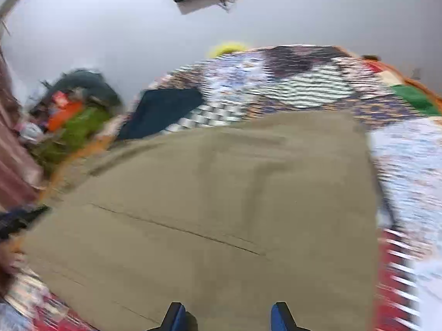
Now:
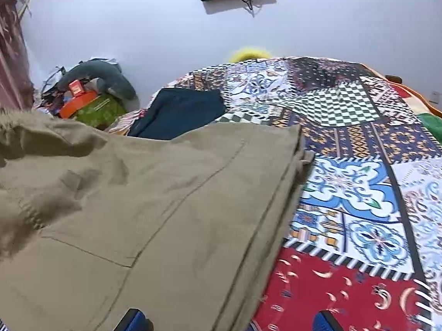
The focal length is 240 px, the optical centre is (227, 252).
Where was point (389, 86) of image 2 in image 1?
[361, 64]
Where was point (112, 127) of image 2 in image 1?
[100, 134]
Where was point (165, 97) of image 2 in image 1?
[149, 99]
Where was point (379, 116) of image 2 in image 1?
[353, 92]
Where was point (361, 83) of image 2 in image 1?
[334, 64]
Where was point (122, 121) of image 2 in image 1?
[109, 127]
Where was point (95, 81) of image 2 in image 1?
[79, 91]
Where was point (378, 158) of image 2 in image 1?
hidden
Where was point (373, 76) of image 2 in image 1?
[346, 56]
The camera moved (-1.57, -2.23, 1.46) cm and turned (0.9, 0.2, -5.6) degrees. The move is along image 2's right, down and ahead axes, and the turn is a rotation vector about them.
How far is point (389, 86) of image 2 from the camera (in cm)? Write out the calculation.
Match in image 1: (361, 64)
Lens distortion: too large to triangulate
Estimated depth ≈ 35.0 cm
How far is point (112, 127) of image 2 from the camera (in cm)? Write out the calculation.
Match in image 1: (100, 134)
Lens distortion: too large to triangulate
Estimated depth ≈ 93.7 cm
